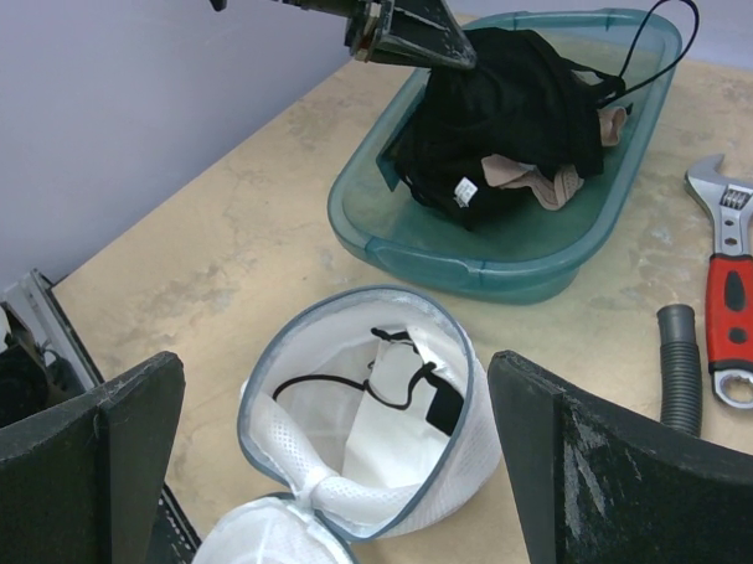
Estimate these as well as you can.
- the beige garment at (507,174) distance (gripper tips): 0.365 m
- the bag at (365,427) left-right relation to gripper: right
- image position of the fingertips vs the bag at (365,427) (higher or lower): higher
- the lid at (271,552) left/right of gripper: left
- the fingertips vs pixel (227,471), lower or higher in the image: higher
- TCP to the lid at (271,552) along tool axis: 0.016 m
